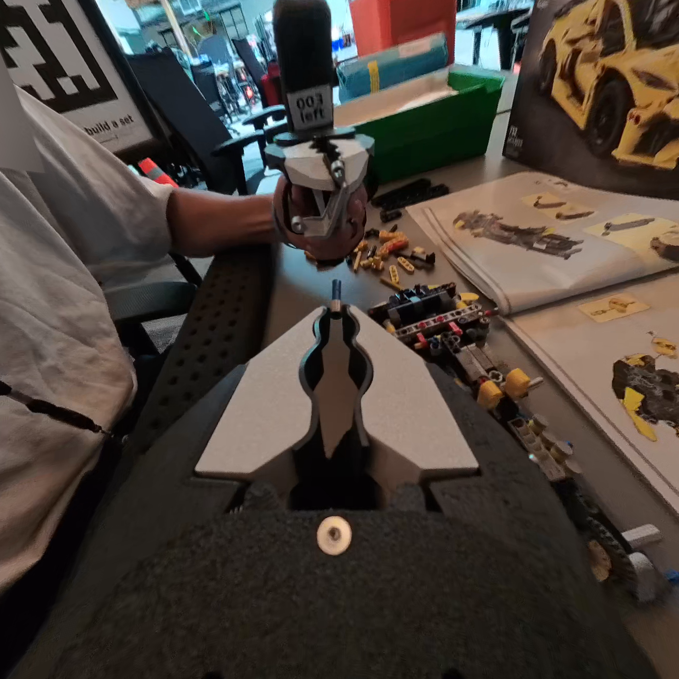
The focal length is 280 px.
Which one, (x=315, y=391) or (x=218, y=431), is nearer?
(x=218, y=431)

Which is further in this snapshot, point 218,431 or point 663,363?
point 663,363

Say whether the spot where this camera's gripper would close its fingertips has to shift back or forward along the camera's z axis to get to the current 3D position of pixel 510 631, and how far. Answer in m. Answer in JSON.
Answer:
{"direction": "back", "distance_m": 0.113}

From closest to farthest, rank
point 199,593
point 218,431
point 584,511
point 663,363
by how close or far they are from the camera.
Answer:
1. point 199,593
2. point 218,431
3. point 584,511
4. point 663,363

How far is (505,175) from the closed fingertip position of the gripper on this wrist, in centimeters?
45.6

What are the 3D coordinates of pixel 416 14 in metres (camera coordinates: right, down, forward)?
(0.272, -1.141, 1.001)

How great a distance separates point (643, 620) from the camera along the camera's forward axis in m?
0.13

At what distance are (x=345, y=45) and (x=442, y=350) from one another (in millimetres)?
4208

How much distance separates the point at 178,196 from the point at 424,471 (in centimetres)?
48.6

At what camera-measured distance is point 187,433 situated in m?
0.07

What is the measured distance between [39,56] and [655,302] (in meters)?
0.83

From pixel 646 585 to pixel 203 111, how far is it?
180.3 centimetres

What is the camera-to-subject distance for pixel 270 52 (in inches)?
120.30

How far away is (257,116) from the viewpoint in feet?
4.60

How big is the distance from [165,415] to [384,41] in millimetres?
1457

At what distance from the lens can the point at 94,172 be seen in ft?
1.10

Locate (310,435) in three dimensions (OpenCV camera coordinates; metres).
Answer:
(-0.007, 0.024, 0.072)

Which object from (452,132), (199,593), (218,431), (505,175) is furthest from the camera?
(452,132)

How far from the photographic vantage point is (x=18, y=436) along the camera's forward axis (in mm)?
240

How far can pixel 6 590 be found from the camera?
22.6 cm

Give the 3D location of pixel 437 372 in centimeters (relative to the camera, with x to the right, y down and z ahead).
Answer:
(3.2, 1.1, 9.2)

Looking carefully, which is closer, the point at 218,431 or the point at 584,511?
the point at 218,431

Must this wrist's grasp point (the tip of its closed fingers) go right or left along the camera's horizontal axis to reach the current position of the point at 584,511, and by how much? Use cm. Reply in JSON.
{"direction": "right", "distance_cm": 11.5}

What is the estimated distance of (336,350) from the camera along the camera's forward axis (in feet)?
0.91

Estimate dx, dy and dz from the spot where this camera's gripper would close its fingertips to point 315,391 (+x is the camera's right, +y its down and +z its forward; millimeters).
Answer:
(-20, 61, 98)

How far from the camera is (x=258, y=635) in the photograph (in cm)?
3.9

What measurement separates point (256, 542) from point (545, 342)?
10.05 inches
